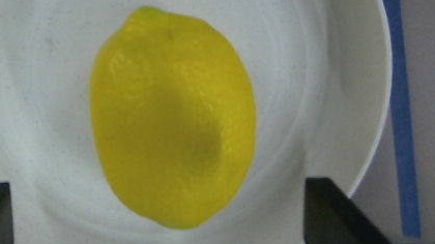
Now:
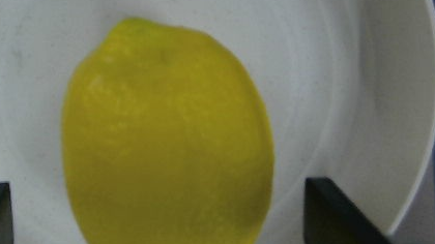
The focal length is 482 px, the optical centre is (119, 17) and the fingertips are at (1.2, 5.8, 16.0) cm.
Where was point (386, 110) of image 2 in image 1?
[350, 88]
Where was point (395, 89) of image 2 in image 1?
[356, 71]
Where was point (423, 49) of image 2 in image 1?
[376, 38]
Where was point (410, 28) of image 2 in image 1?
[366, 21]
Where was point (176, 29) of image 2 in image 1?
[180, 15]
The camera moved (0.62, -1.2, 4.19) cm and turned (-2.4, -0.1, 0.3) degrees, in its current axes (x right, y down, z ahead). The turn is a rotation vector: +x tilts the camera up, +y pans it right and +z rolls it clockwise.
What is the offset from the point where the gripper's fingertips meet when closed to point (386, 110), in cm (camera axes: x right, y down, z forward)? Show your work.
Match in image 1: (350, 88)
Lens distortion: small
With the camera's turn undone = (350, 88) rotated by (2.4, 0.1, -0.3) degrees = (350, 66)
Disparity in y = 66 - 110 = -44 px
Pixels from centre = 66 - 17 = 49 px
Depth = (focal length · move down - pixels from centre · move ahead) / disparity = (482 · (-1.2) - 49 · 4.19) / (-44) = (-578.4 - 205.31) / (-44) = -783.71 / (-44) = 17.8 cm
Right of the camera = (x - centre x) · depth / focal length = (386 - 119) · 17.8 / 482 = 9.9 cm
Down from the camera = (y - centre y) · depth / focal length = (110 - 17) · 17.8 / 482 = 3.4 cm
From the fingertips = (right, down, depth) - fingertips = (9.9, 3.4, 17.8) - (1.2, 5.8, 16.0) = (8.7, -2.4, 1.8) cm
Between the fingers? no
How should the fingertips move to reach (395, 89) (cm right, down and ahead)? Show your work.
Match in image 1: (356, 71)
Lens distortion: small
With the camera's turn undone = (356, 71) rotated by (2.4, 0.1, -0.3) degrees = (356, 49)
Disparity in y = 49 - 89 = -40 px
Pixels from centre = 49 - 17 = 32 px
Depth = (focal length · move down - pixels from centre · move ahead) / disparity = (482 · (-1.2) - 32 · 4.19) / (-40) = (-578.4 - 134.08) / (-40) = -712.48 / (-40) = 17.8 cm
Right of the camera = (x - centre x) · depth / focal length = (395 - 119) · 17.8 / 482 = 10.2 cm
Down from the camera = (y - centre y) · depth / focal length = (89 - 17) · 17.8 / 482 = 2.7 cm
From the fingertips = (right, down, depth) - fingertips = (10.2, 2.7, 17.8) - (1.2, 5.8, 16.0) = (9.0, -3.1, 1.8) cm
Between the fingers? no
